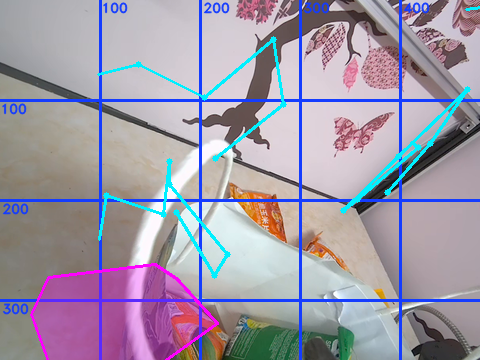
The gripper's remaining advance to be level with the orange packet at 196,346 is 12.0 centimeters.
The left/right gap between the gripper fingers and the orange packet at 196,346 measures 4.1 centimeters to the left.
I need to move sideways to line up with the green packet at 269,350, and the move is 3.3 centimeters to the right.
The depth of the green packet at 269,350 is 27.2 centimeters.
